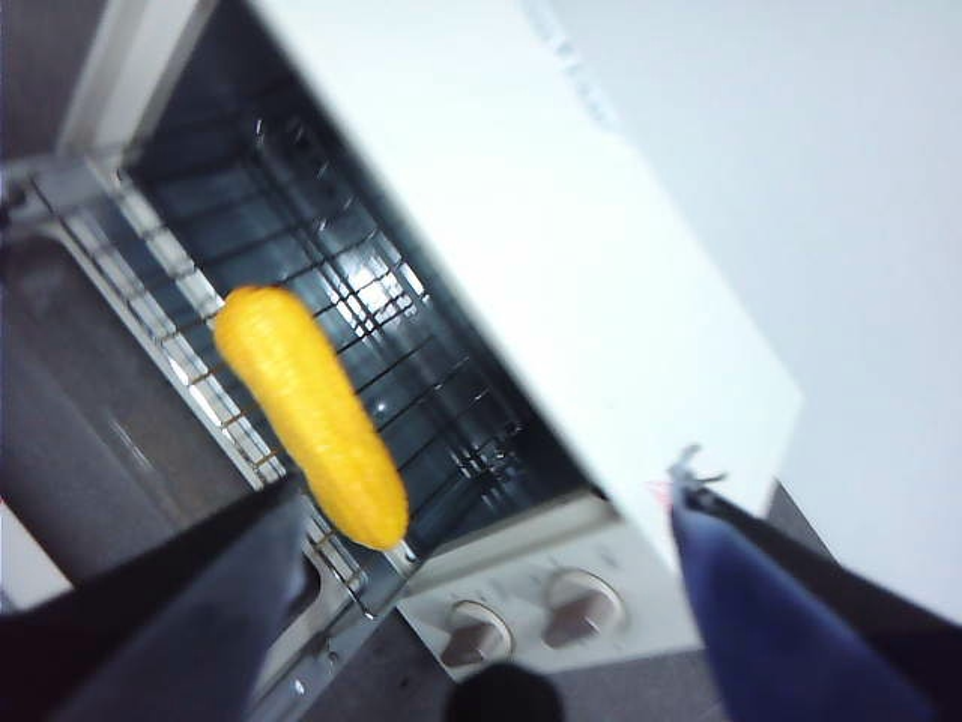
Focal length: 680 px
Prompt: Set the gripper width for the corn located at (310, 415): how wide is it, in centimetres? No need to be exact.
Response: 4 cm

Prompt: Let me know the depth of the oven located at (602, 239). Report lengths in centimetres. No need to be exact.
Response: 33 cm

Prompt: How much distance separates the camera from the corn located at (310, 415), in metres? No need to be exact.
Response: 0.30 m

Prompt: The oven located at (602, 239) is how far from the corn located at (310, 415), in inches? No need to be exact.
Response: 6 in

